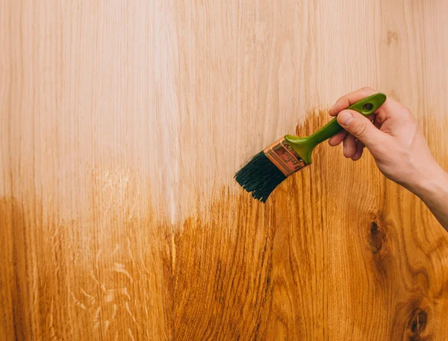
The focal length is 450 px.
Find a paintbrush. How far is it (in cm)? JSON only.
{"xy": [293, 154], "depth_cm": 56.4}
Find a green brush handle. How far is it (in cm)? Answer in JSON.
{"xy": [332, 127], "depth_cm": 54.9}
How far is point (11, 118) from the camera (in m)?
0.557
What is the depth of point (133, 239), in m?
0.581
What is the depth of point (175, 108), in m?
0.586
